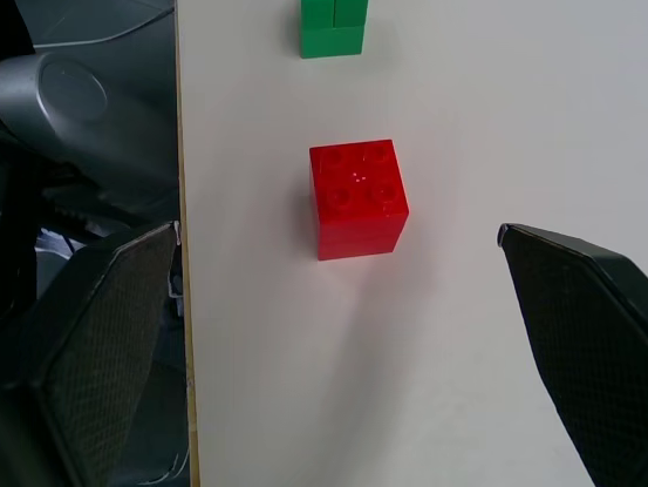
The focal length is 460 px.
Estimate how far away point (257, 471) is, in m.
0.15
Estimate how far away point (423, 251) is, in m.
0.19
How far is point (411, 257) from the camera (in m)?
0.19
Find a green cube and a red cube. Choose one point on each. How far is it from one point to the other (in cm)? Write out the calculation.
Green cube: pixel (332, 1), depth ≈ 20.4 cm
Red cube: pixel (357, 197), depth ≈ 15.7 cm
Difference across the image ≈ 8.8 cm
Depth difference = 20.4 - 15.7 = 4.7 cm
Total distance = √(difference across the image² + depth difference²) = √(8.8² + 4.7²) = 10.0 cm
